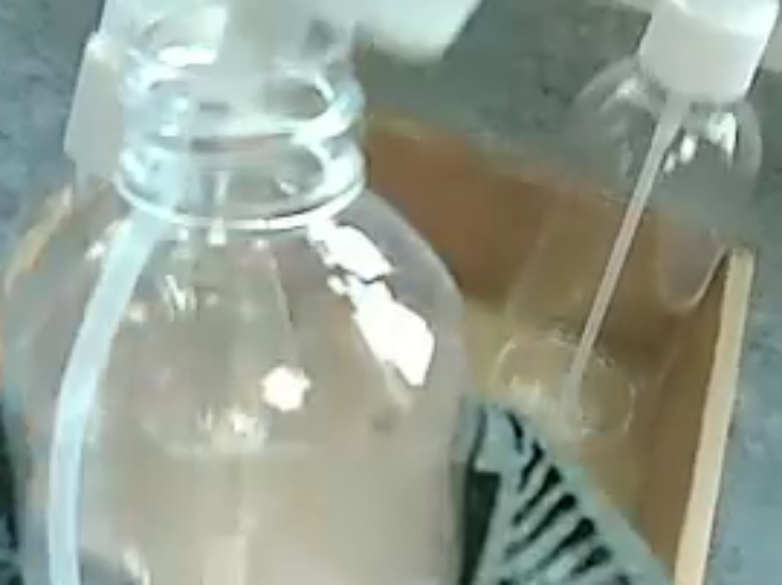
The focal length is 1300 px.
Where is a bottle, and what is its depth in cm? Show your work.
Position in the image: (238, 348)
Edge pixels: (24, 440), (456, 440)
Apparent size = 456 - 24 = 432 px
Real size ~ 3.8 cm
Distance = focal length * real size / apparent size = 1300 * 3.8 / 432 = 11.4 cm
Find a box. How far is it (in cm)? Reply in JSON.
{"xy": [476, 198], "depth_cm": 34.5}
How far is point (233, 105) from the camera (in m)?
0.105
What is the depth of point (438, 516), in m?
0.116
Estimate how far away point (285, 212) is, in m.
0.107
